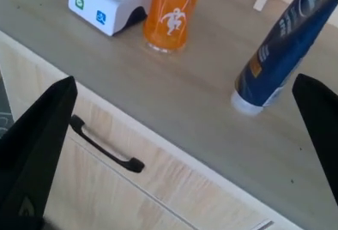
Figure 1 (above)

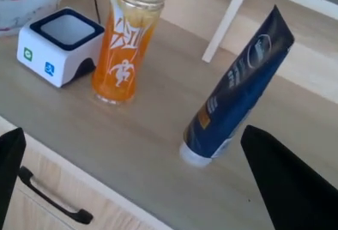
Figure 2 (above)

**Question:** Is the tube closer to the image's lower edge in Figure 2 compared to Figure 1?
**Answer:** yes

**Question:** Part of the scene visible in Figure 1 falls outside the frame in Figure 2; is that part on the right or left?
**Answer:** left

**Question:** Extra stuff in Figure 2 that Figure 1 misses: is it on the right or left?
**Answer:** right

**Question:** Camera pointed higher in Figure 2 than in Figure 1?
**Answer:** yes

